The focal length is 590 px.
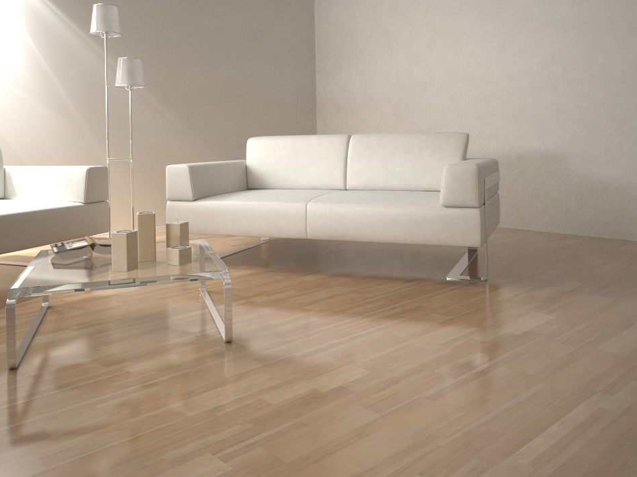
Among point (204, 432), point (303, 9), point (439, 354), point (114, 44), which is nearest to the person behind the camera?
point (204, 432)

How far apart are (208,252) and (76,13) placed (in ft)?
9.45

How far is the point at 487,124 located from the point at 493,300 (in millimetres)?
2398

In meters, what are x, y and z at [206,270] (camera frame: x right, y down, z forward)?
(-0.39, 0.11, 2.13)

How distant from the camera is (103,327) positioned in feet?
7.74

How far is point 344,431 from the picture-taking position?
151 centimetres

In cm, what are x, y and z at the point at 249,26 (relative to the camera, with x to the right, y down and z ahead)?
(-65, -198, 537)

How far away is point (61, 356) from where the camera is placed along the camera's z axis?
2060mm

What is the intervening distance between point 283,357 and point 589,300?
4.56ft

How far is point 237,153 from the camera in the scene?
5.45 metres

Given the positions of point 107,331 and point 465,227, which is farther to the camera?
point 465,227

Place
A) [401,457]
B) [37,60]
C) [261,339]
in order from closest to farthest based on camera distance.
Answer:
1. [401,457]
2. [261,339]
3. [37,60]

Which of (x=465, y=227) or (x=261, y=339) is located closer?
(x=261, y=339)

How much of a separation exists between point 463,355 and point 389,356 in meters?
0.24

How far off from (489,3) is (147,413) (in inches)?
159

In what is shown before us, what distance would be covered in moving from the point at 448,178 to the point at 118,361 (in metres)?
1.63

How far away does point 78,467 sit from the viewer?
1.39 meters

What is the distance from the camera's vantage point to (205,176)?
3464 millimetres

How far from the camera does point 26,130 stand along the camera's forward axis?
4.21m

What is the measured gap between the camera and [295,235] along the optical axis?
3.15 m

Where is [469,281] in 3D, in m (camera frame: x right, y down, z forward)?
(0.74, 0.20, 2.96)

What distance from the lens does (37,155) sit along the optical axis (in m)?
4.29
